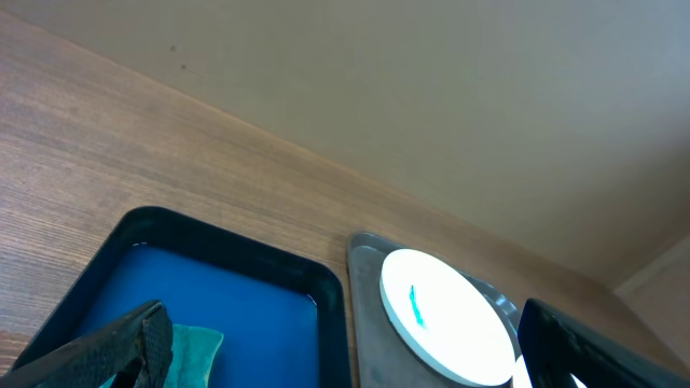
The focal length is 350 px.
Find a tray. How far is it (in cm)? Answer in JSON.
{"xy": [238, 287], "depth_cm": 30.5}
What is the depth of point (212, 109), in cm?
55.9
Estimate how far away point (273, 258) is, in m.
0.314
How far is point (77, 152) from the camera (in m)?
0.338
